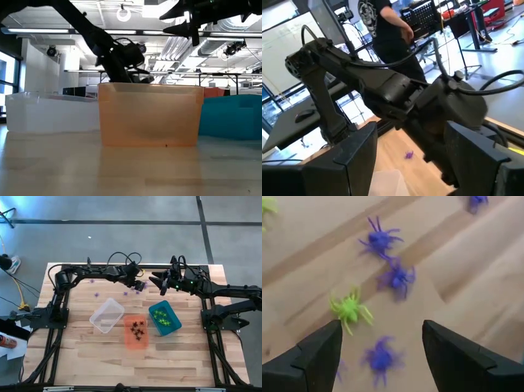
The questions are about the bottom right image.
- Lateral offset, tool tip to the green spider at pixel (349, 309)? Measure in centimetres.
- left: 2 centimetres
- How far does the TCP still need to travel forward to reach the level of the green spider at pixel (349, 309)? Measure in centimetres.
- 3 centimetres
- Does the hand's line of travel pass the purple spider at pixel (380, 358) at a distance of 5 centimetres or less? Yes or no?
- yes
